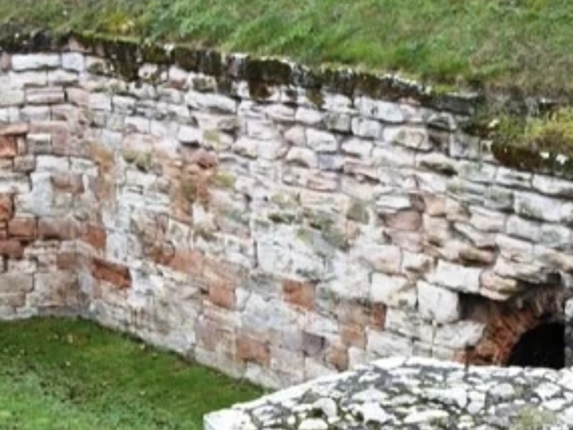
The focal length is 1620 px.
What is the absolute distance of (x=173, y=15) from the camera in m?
16.6

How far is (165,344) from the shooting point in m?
17.0

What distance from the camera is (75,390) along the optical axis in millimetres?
16137

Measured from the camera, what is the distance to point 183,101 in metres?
16.2

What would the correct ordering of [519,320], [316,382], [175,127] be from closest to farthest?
[316,382], [519,320], [175,127]

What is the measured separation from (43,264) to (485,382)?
8921mm

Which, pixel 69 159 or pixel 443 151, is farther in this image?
pixel 69 159

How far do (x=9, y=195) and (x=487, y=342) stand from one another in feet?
21.4

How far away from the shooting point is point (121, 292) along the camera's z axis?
17.6 meters

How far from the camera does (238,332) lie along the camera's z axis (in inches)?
632

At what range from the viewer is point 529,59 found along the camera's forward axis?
13.4 meters

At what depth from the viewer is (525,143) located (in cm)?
1288

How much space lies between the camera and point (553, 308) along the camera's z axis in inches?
517

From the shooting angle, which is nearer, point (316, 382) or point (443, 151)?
point (316, 382)

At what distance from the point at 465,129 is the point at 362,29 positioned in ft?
6.10

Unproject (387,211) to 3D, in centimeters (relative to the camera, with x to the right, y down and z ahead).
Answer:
(88, -3, 1417)

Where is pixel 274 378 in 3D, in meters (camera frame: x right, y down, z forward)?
(-0.12, 1.60, 15.74)

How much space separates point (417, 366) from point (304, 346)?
496 cm

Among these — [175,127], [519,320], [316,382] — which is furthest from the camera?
[175,127]

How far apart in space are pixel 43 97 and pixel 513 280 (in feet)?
21.8

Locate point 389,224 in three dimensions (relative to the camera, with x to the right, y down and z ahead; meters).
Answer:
(0.90, 0.08, 14.20)

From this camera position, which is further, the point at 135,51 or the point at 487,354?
the point at 135,51

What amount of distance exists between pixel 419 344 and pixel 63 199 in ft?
17.9
